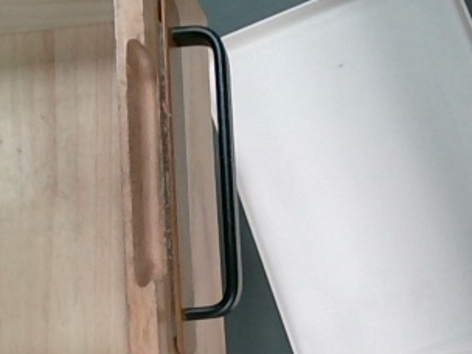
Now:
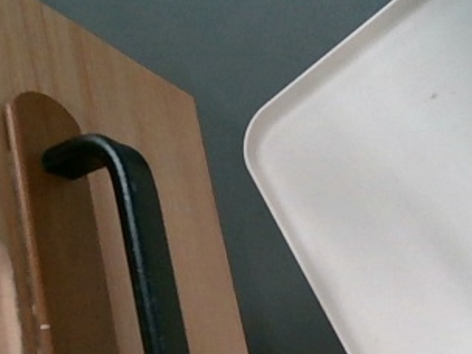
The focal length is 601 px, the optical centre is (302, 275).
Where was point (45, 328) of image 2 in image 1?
[169, 116]
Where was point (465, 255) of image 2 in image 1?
[338, 173]
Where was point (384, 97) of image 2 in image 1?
[307, 57]
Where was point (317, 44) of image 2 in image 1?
[268, 6]
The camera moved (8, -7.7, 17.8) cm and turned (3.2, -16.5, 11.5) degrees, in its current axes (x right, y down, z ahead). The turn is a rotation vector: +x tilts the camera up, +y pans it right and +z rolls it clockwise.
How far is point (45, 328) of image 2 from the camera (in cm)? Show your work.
In image 1: (169, 116)
Lens distortion: small
With the camera's turn undone = (169, 116) rotated by (-3.2, 16.5, -11.5) degrees = (319, 167)
Disparity in x = 319 − 45 = 274 px
Pixels from centre = 319 − 302 = 17 px
Depth = (focal length × move right − pixels from centre × move ahead) / disparity = (601 × 8 − 17 × 17.8) / 274 = (4808 − 302.6) / 274 = 4505.4 / 274 = 16.4 cm
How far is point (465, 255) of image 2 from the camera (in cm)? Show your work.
In image 1: (338, 173)
Lens distortion: small
With the camera's turn undone = (338, 173) rotated by (-3.2, 16.5, -11.5) degrees = (498, 179)
Disparity in y = 179 − 255 = -76 px
Pixels from centre = 179 − 275 = -96 px
Depth = (focal length × move down − pixels from centre × move ahead) / disparity = (601 × (-7.7) − (-96) × 17.8) / (-76) = (-4627.7 − (-1708.8)) / (-76) = -2918.9 / (-76) = 38.4 cm
